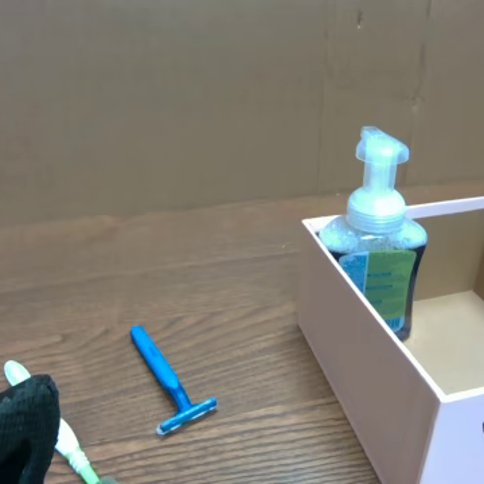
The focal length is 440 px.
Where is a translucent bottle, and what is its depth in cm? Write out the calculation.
Pixel: (374, 239)
Endpoints: (331, 222), (427, 241)
Apparent size = √((427 - 331)² + (241 - 222)²) = 98 px
Real size ≈ 7.2 cm
Distance = focal length × real size / apparent size = 440 × 7.2 / 98 = 32.3 cm
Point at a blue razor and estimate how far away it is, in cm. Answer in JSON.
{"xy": [188, 412], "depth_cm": 29.4}
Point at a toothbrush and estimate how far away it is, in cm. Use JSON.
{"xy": [69, 449], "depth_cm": 26.7}
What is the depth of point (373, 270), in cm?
31.7
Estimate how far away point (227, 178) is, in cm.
61.2
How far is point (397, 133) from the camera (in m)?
0.640
